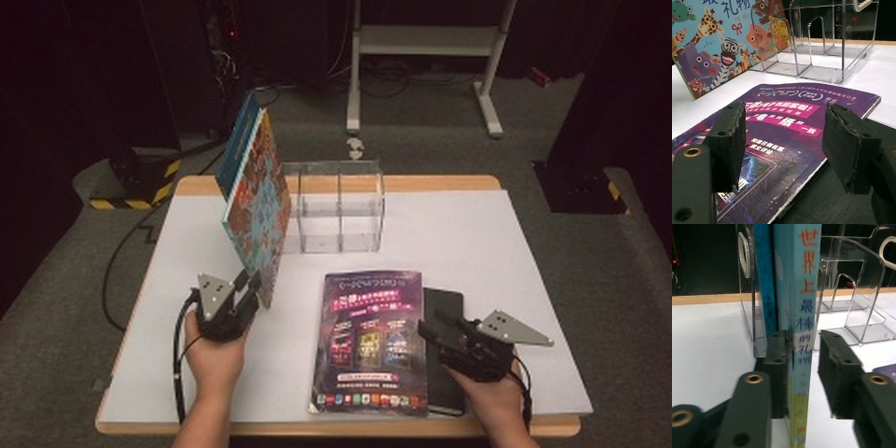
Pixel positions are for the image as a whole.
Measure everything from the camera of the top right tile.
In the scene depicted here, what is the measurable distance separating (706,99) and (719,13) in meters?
0.153

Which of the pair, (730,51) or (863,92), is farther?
(730,51)

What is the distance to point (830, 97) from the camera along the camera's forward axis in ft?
0.697

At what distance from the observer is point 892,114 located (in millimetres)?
246

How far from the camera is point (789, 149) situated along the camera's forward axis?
0.159 metres

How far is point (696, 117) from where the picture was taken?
1.004 feet

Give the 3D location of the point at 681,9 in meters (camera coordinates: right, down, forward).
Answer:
(-0.160, -0.160, 0.304)

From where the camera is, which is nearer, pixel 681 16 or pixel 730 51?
pixel 681 16

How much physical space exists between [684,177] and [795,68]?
345mm

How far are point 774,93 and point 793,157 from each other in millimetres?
124

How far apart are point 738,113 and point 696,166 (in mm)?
36

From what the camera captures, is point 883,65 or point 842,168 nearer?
point 842,168

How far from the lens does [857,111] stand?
0.614 ft

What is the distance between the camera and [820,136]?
0.548 feet

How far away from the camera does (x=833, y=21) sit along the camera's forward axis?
40.1cm

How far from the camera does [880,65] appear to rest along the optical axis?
1.139 ft

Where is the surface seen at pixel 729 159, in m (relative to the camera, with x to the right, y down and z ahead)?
(-0.020, 0.018, 0.074)
